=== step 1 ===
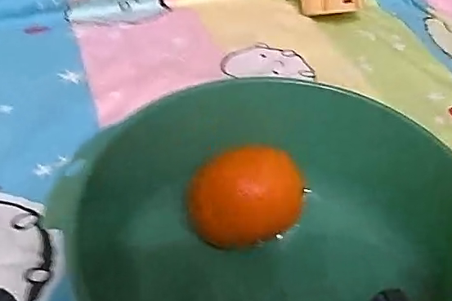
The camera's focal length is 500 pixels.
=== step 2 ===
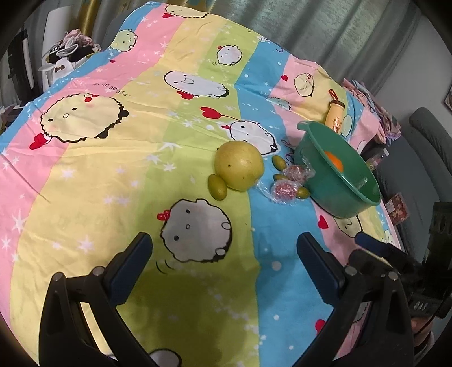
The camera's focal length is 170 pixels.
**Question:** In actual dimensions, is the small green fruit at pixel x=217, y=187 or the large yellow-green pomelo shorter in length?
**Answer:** small green fruit

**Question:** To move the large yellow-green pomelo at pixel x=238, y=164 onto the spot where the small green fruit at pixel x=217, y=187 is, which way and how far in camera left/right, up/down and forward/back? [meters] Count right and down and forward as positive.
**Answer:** (-0.023, 0.024, 0.004)

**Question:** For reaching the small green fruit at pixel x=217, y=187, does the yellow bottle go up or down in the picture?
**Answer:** down

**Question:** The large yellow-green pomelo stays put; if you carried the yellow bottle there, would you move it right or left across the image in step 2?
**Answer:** left

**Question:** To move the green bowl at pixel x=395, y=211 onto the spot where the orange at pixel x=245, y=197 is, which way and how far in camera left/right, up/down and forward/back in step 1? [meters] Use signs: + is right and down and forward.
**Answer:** (-0.095, -0.012, -0.029)

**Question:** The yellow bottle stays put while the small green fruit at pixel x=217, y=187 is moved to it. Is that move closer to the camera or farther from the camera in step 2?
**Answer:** farther

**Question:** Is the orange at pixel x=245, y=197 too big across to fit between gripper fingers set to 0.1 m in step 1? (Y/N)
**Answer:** N

